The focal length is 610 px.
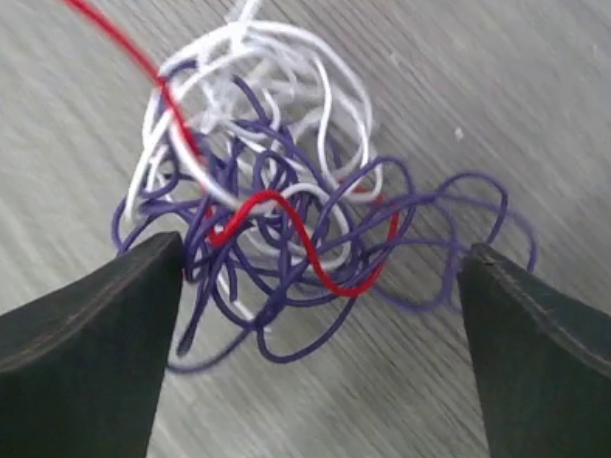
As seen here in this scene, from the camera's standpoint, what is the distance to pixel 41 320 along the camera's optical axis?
95 mm

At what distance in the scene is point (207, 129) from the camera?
0.627ft

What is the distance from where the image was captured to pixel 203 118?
0.193 m

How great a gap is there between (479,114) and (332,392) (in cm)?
10.5

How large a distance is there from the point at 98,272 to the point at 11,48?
155mm

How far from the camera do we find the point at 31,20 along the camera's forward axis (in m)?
0.232

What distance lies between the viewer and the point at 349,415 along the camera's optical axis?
20.3 cm

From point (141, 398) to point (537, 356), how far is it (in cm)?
7.7

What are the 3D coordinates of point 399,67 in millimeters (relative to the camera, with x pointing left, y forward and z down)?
(-33, 206, -56)

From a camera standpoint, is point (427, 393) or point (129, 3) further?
point (129, 3)

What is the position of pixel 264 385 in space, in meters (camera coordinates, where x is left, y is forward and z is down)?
(0.014, 0.208, 0.052)

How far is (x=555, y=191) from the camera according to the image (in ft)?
0.641

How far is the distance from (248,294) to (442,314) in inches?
2.56

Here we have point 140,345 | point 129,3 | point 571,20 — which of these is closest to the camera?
point 140,345

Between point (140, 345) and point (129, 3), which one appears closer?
point (140, 345)

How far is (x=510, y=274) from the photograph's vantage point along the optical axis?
118 mm

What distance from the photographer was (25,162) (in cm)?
22.8

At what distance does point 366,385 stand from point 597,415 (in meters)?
0.131

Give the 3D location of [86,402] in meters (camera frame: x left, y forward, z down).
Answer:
(0.034, 0.097, 0.027)

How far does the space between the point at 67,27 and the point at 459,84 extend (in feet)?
0.487

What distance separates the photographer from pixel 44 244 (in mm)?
225

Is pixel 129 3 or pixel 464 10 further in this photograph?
pixel 129 3

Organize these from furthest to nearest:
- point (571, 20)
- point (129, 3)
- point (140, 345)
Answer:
point (129, 3)
point (571, 20)
point (140, 345)
